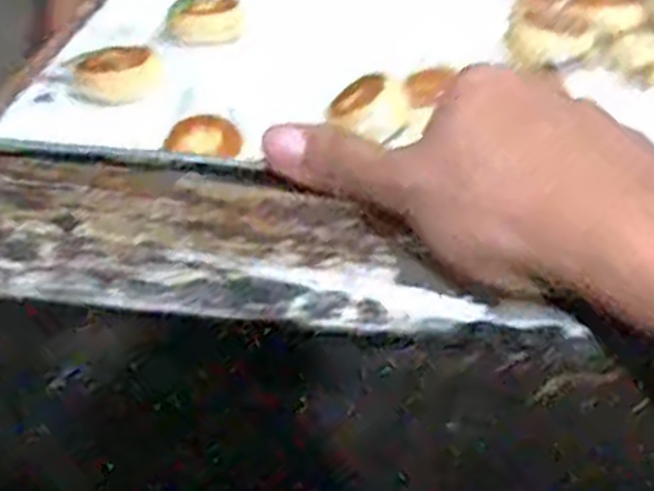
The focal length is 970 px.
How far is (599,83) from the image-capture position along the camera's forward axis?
105.8cm

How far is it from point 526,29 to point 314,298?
962mm

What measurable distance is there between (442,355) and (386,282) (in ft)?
0.086

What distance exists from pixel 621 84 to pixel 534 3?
0.195 metres

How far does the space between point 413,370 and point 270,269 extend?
49mm

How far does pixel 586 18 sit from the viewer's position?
3.691ft

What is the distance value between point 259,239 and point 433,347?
0.196 ft

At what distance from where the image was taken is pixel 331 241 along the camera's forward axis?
28.9 centimetres

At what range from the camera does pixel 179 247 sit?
28.1cm

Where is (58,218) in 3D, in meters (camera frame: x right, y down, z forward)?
(-0.078, -0.008, 0.286)

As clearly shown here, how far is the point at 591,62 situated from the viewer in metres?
1.087

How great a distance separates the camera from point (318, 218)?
29.8 cm

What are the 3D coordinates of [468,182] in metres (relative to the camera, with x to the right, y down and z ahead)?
(0.041, -0.018, 0.274)

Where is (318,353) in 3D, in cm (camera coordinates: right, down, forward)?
(-0.2, 3.0, 27.3)

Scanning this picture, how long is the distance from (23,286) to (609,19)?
0.981 metres

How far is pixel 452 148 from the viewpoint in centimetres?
28.1

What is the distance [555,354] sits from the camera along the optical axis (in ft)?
0.892

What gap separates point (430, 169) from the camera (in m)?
0.284
